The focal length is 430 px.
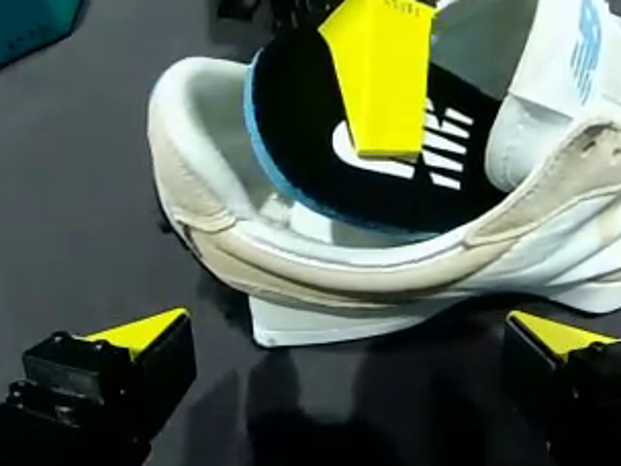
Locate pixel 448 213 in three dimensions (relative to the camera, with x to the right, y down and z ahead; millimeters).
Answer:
(36, -5, 110)

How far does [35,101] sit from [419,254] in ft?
1.07

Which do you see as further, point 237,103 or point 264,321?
point 264,321

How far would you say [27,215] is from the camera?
0.802 ft

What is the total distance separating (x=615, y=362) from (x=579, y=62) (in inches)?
2.73

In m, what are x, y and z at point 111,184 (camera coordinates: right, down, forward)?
(-0.121, -0.025, 0.241)

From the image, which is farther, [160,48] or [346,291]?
[160,48]

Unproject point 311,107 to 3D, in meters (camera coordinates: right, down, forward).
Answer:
(0.000, -0.030, 0.101)

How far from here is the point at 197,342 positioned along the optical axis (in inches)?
7.80

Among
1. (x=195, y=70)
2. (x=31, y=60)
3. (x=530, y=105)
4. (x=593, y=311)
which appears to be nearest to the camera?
(x=530, y=105)

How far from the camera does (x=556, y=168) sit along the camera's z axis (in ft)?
0.29

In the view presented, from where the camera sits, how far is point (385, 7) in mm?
91

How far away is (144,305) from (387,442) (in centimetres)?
13.3

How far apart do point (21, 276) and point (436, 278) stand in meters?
0.25

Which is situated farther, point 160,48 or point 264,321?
point 160,48

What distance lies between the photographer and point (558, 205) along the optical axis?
98mm

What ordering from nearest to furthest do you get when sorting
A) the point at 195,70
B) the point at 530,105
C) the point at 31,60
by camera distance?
the point at 530,105, the point at 195,70, the point at 31,60

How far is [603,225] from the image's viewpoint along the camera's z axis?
0.388 ft

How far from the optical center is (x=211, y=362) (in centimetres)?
19.4

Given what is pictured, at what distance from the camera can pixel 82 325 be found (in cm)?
21.0

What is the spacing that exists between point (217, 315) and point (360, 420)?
0.08 m

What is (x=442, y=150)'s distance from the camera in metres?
0.11

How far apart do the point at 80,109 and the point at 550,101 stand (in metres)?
0.30
